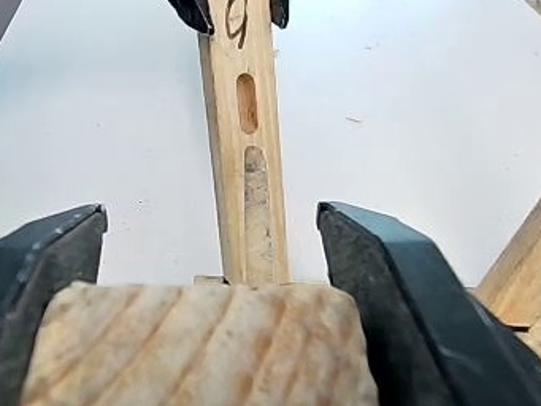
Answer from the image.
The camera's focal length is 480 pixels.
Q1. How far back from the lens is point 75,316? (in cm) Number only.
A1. 7

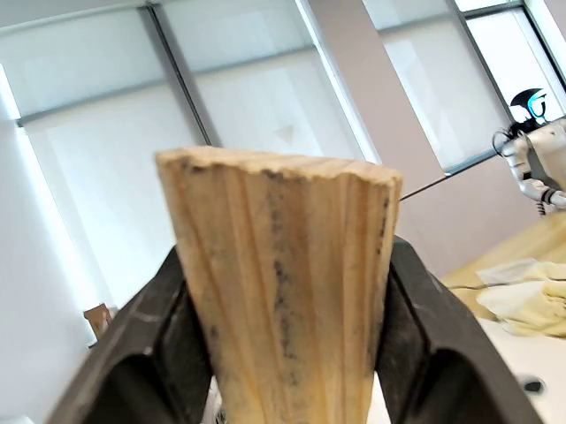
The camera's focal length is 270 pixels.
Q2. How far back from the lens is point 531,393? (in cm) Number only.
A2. 40

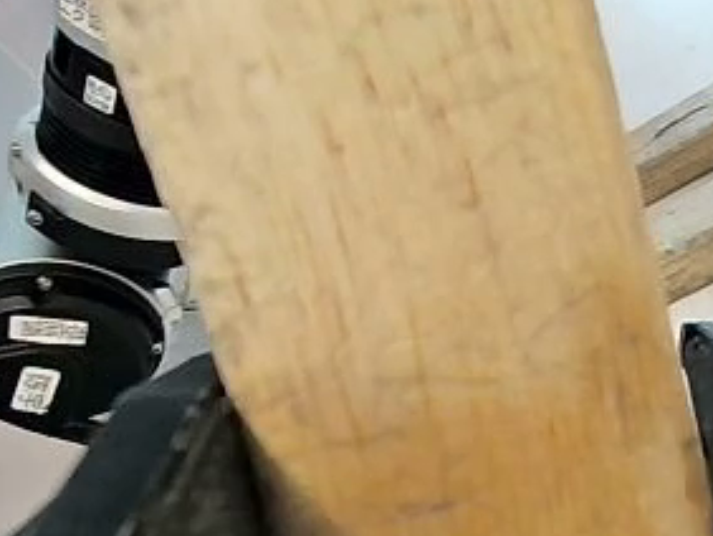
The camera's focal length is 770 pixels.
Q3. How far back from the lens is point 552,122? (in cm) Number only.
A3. 7

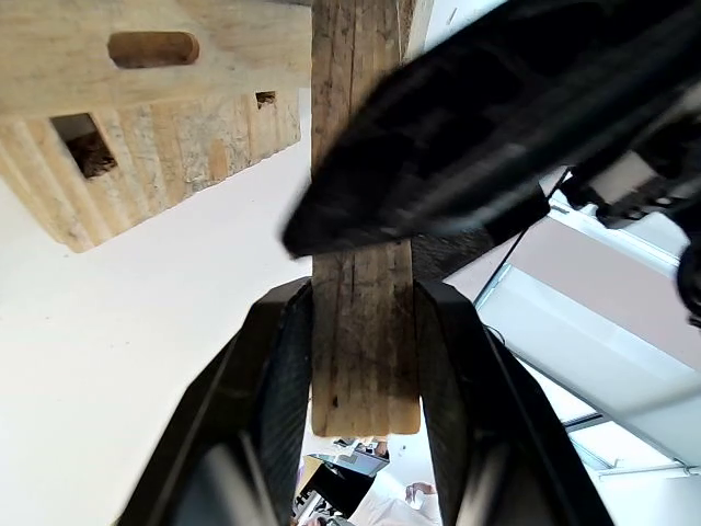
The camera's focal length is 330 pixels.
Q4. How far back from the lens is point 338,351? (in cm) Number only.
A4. 9

